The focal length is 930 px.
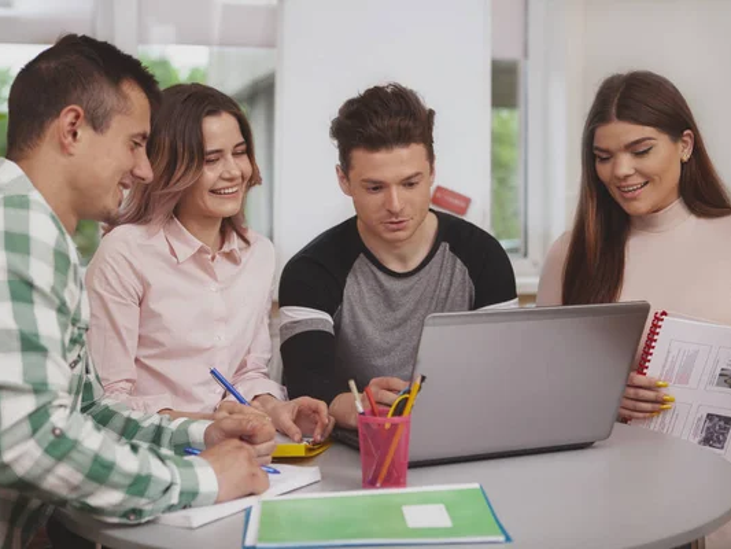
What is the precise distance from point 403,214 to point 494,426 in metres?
0.66

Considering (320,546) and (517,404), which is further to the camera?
(517,404)

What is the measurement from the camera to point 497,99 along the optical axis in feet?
11.8

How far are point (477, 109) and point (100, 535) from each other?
2.51 meters

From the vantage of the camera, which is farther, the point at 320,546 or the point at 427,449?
the point at 427,449

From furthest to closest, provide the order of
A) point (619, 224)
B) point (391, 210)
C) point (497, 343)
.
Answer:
point (619, 224)
point (391, 210)
point (497, 343)

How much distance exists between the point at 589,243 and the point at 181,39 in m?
1.72

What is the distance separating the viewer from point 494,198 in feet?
11.8

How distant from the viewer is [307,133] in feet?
10.6

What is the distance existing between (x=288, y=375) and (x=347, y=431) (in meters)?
0.35

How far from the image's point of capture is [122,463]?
113cm

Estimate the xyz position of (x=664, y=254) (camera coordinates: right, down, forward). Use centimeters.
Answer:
(69, -5, 216)

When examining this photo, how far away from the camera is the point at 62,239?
1180 mm

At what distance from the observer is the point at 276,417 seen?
5.44ft

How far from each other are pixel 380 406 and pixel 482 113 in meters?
2.10

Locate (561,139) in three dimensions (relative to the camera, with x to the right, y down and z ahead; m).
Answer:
(0.73, -0.50, 3.49)

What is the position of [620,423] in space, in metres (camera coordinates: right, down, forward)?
(0.47, 0.28, 1.73)

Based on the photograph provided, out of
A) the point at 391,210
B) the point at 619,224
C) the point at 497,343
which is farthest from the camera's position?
the point at 619,224

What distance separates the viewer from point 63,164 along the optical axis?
51.4 inches

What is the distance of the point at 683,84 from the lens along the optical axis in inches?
134

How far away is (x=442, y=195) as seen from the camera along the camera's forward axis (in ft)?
11.0

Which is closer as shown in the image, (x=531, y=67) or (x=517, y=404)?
(x=517, y=404)

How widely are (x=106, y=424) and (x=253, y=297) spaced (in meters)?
0.68
